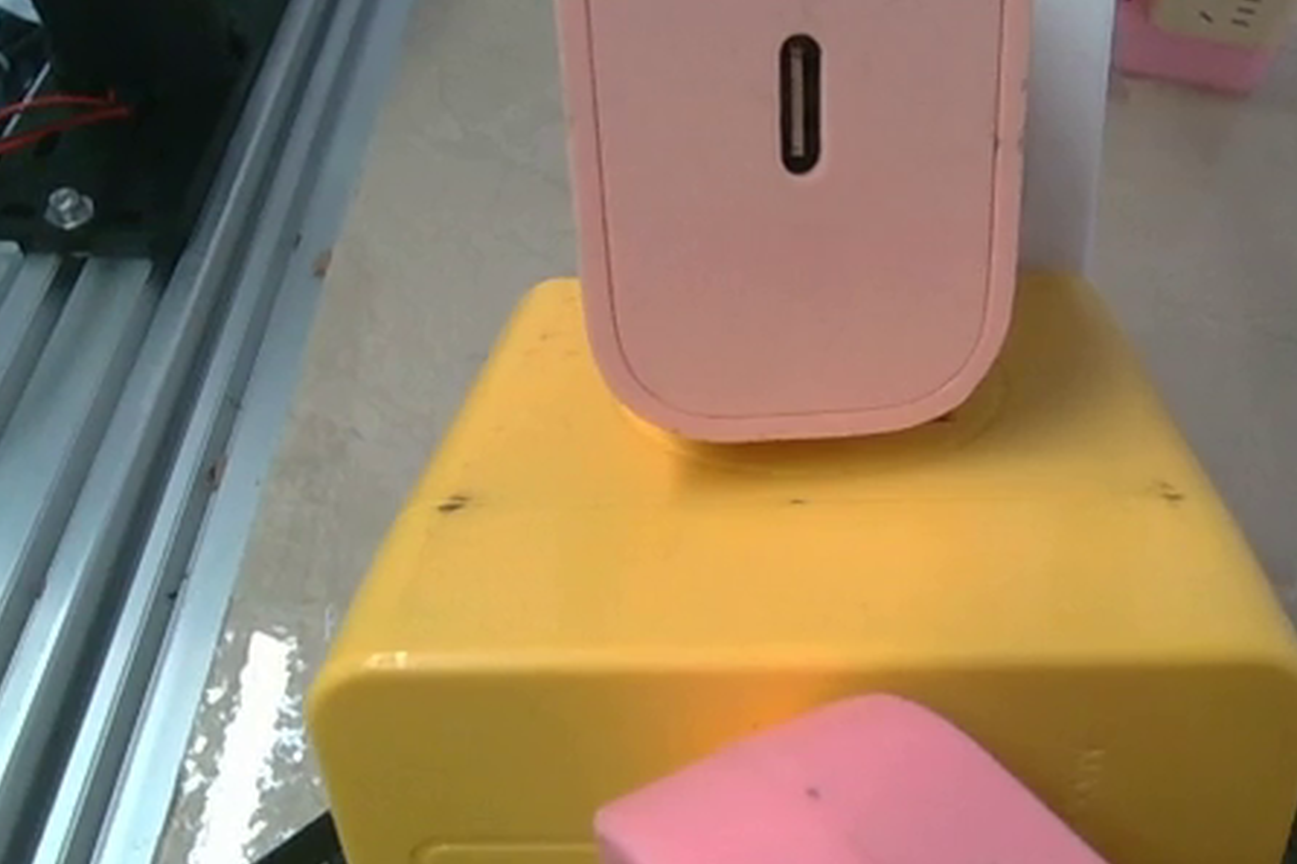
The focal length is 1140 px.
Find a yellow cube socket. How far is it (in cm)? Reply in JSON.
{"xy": [603, 597], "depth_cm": 6.6}
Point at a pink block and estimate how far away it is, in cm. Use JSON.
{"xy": [850, 850], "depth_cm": 5.2}
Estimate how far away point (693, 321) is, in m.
0.071
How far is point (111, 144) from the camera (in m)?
0.407
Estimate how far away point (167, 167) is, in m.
0.405
